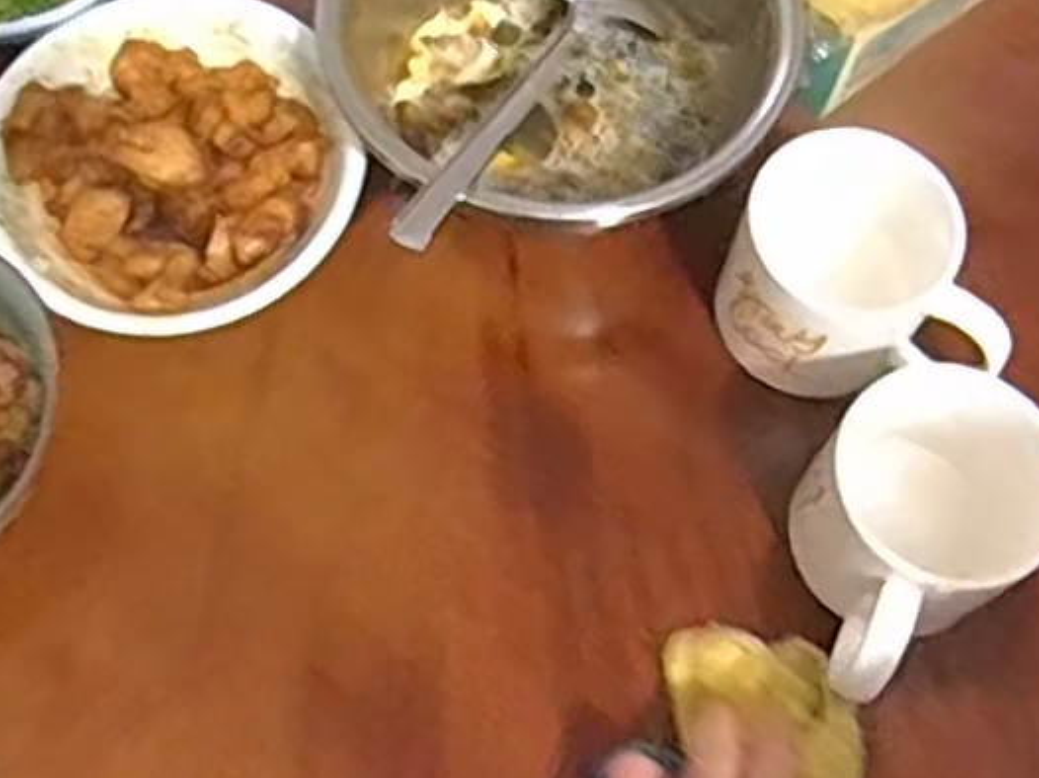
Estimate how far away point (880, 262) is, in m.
0.55
